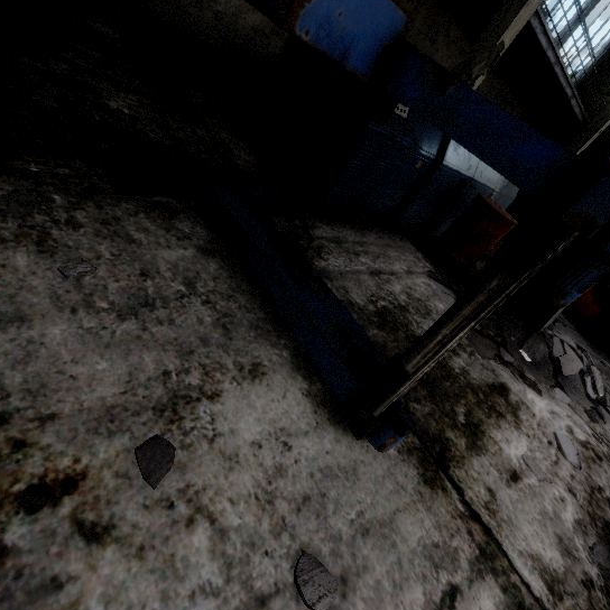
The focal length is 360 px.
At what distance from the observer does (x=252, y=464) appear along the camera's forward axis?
163 cm

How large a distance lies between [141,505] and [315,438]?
88 cm

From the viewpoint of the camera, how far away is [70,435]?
4.43 feet

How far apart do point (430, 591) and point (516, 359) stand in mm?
3213

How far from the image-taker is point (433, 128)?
4.24 meters

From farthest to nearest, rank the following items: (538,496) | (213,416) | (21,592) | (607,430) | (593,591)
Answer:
1. (607,430)
2. (538,496)
3. (593,591)
4. (213,416)
5. (21,592)

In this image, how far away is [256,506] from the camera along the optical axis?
151cm

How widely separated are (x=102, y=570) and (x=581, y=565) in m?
2.82

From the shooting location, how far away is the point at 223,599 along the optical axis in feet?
4.05

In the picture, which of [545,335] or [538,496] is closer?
[538,496]

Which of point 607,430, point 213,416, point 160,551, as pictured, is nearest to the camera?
point 160,551

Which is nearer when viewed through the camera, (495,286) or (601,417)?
(495,286)

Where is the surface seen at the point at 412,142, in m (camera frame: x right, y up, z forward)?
(1.21, 1.82, 4.07)

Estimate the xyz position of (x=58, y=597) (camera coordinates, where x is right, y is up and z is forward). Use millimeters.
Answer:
(-720, -857, 1048)

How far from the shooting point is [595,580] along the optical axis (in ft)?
7.34

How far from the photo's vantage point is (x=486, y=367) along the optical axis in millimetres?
3583

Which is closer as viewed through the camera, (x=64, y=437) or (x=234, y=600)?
(x=234, y=600)

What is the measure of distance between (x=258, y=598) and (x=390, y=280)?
3.09 m

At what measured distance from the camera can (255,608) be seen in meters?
1.26

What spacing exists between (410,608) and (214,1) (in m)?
9.10

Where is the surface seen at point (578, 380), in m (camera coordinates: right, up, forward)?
(3.49, -0.97, 4.49)

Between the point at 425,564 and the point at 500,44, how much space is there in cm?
948

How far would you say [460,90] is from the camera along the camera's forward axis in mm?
1447
